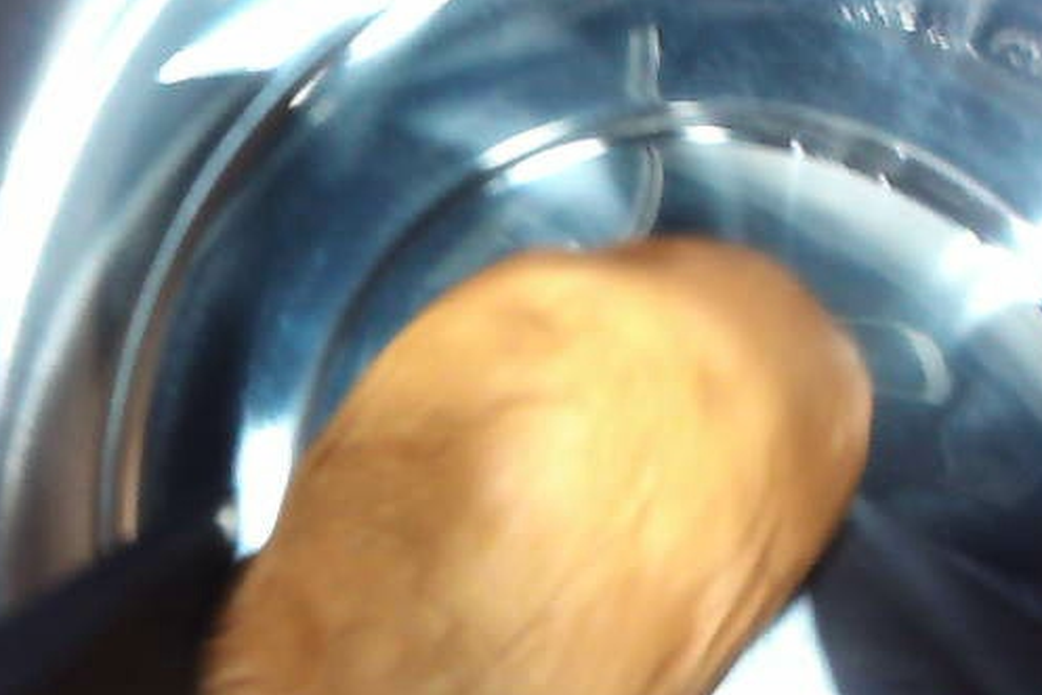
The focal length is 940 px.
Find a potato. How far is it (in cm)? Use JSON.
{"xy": [538, 511], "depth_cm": 8.7}
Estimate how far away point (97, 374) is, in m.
0.149
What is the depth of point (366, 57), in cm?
14.4
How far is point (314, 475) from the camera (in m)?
0.099
